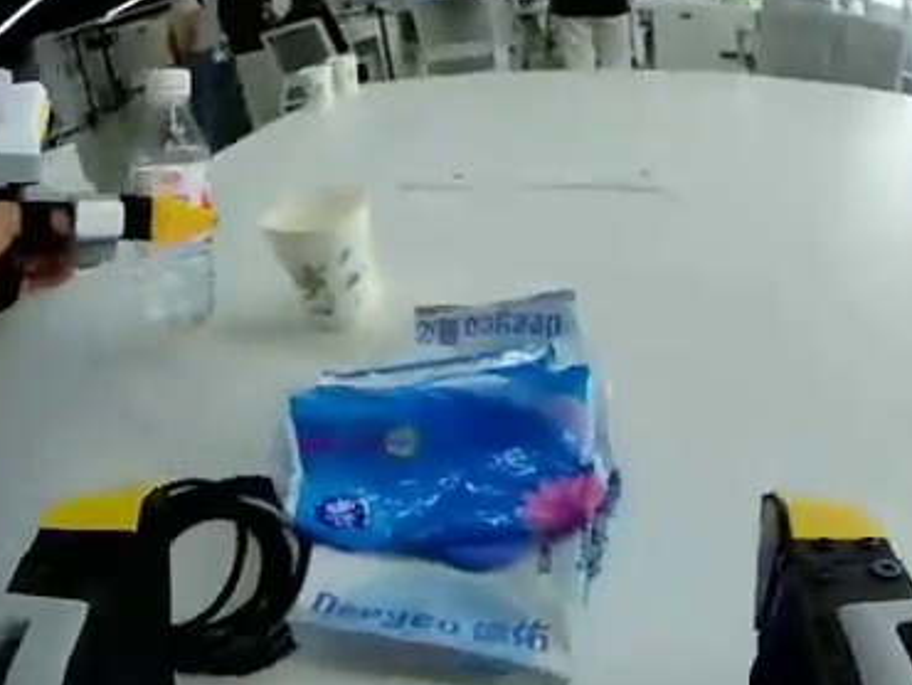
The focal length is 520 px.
1. If the paper cup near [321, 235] were moved halfway toward the blue pack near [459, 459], would it then be left of the blue pack in the camera's view?
yes
2. If the image were spun half a turn in its own plane, would the bottle near [168, 163] lie to the right or left of the paper cup?
right
